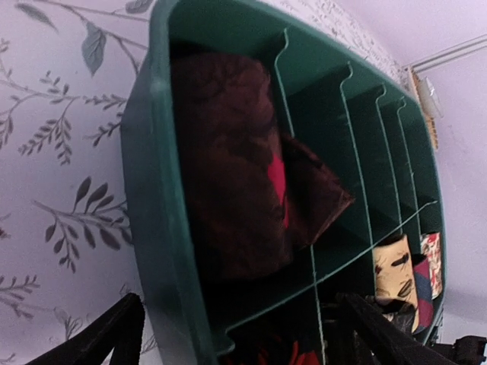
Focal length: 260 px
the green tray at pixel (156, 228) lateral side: Left.
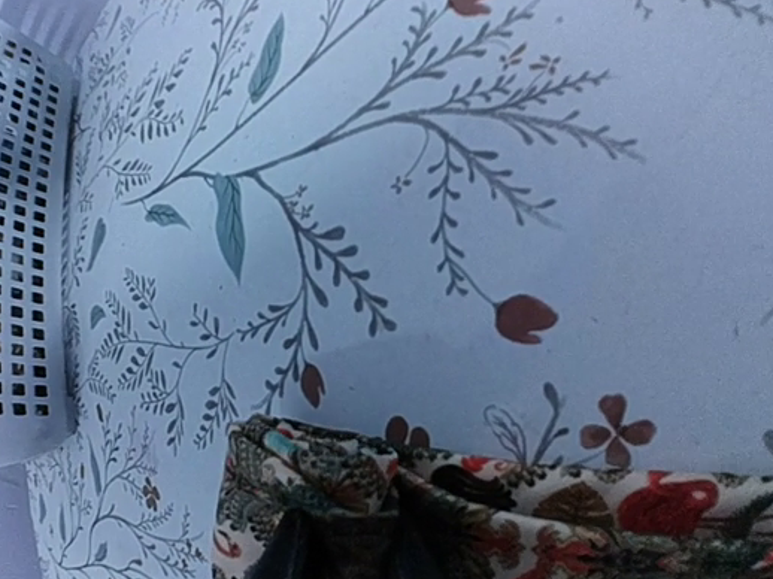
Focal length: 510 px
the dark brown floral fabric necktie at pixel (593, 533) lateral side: Right.
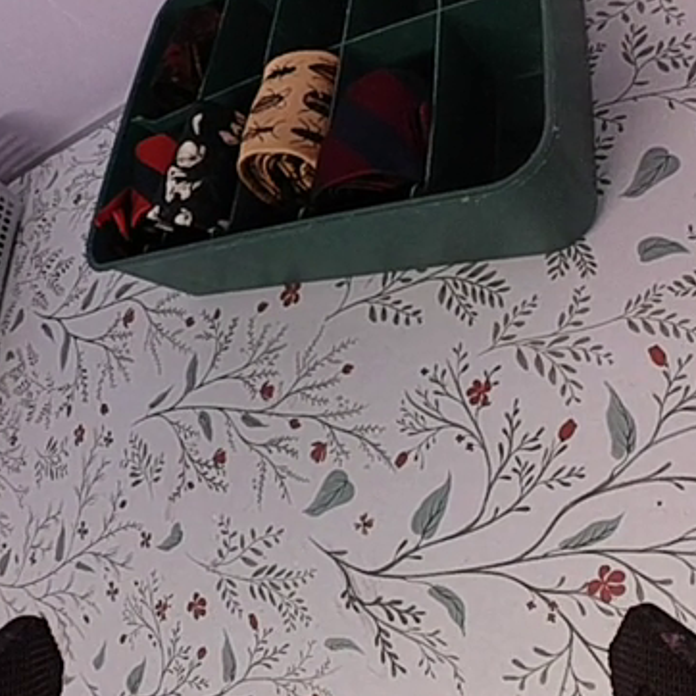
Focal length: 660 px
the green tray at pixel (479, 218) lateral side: Right.
